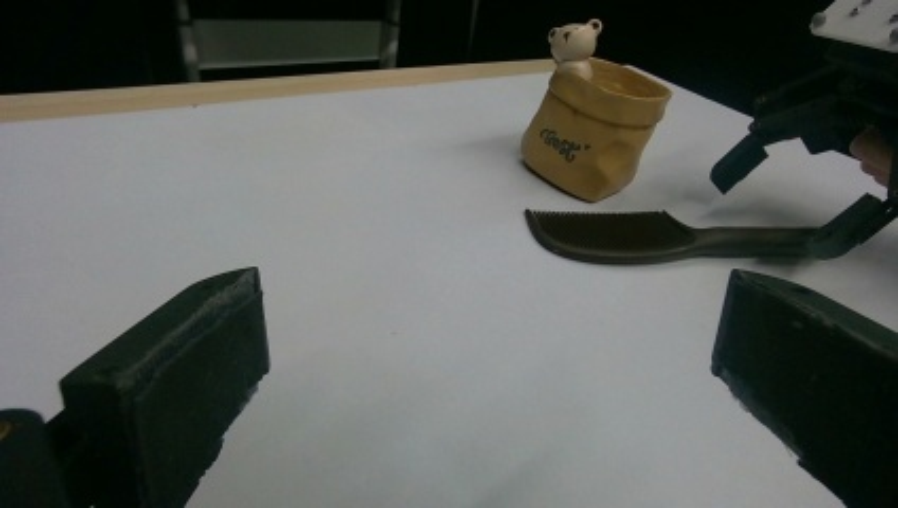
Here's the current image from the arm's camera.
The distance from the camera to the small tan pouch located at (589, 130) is 29.6 cm.
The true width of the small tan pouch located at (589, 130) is 7.2 cm.
